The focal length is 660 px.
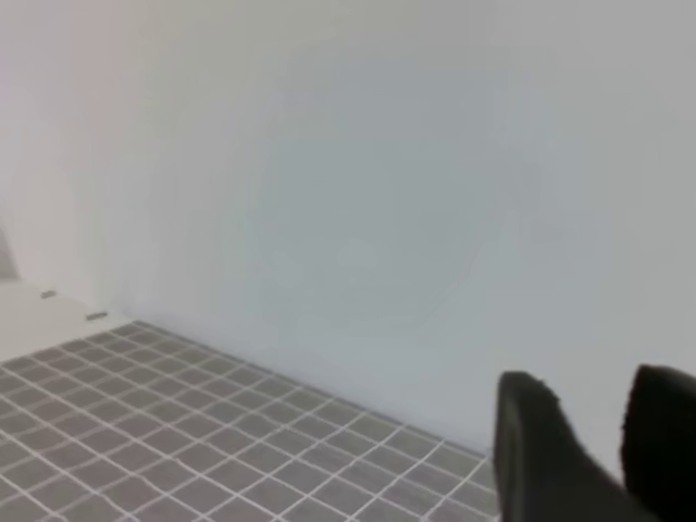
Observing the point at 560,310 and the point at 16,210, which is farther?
the point at 16,210

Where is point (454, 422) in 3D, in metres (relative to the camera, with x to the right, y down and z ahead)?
(0.122, 0.149, 0.688)

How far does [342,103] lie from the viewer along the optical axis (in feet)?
2.211

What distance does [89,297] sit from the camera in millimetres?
1043

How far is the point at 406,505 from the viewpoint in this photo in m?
0.576

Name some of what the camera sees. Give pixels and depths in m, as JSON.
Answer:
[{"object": "wall", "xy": [348, 163], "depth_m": 0.688}]

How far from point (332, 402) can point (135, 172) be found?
0.420m

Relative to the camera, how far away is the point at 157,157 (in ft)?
2.847

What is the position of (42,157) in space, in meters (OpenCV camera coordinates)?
(-0.452, -0.188, 1.029)

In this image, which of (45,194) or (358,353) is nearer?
(358,353)

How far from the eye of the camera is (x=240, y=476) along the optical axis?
60.4cm

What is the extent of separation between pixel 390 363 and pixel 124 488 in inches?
11.59

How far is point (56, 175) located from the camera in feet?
3.344

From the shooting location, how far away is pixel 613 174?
0.537 meters

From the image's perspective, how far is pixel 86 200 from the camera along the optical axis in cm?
98.7

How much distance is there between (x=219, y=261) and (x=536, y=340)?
16.31 inches

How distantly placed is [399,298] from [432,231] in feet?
0.278

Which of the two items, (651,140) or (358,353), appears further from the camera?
(358,353)
